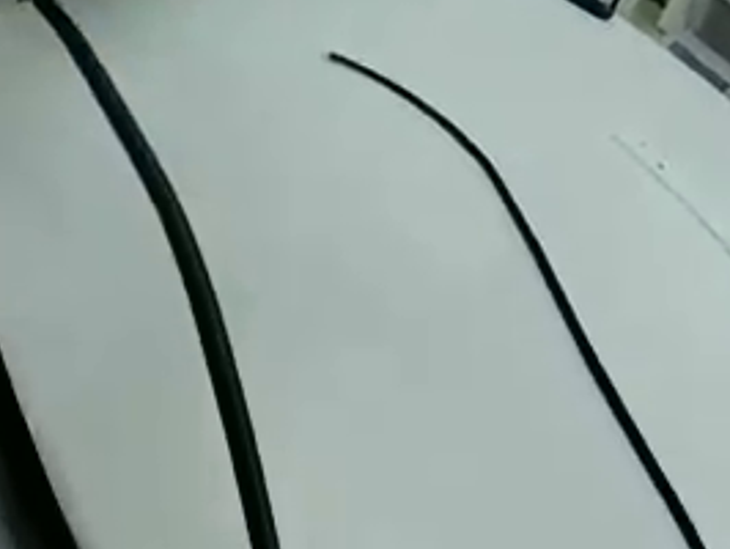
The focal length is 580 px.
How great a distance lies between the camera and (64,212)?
302 mm

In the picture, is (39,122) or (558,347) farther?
(39,122)

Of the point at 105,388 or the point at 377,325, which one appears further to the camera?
the point at 377,325

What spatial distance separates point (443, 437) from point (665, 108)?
669mm

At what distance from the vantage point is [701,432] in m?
0.307

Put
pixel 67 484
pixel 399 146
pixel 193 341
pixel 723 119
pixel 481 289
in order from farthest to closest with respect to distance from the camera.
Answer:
1. pixel 723 119
2. pixel 399 146
3. pixel 481 289
4. pixel 193 341
5. pixel 67 484

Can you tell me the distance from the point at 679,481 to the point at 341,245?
0.232 m

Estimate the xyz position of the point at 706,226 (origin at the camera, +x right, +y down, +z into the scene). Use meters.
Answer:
(0.329, -0.068, 0.496)

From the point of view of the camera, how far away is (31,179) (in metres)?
0.318

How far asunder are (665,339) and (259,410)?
0.897ft

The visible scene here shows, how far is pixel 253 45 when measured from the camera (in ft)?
1.633

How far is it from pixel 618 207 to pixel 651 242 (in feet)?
0.135

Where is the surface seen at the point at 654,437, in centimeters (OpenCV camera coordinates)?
(16.7, 8.2, 29.2)

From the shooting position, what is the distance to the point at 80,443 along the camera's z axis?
211 millimetres

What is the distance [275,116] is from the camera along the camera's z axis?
16.26 inches

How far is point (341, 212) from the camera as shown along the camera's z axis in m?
0.348

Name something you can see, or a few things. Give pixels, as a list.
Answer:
- cable [212,341]

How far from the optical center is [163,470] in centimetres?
21.2
